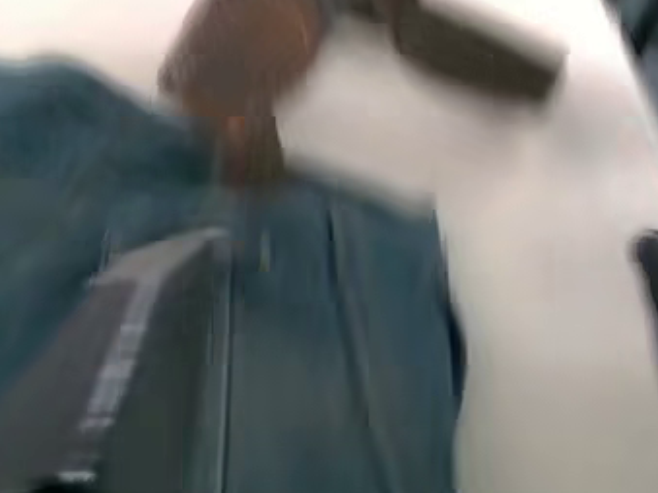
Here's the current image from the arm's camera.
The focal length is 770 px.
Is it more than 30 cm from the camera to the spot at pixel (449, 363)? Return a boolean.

False

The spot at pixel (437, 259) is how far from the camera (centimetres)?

Approximately 27.1 cm

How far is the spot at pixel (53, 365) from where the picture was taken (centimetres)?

Approximately 6.7 cm

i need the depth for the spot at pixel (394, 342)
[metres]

Approximately 0.233 m

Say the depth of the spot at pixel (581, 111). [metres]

Approximately 0.392 m

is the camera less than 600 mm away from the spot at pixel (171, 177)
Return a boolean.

True

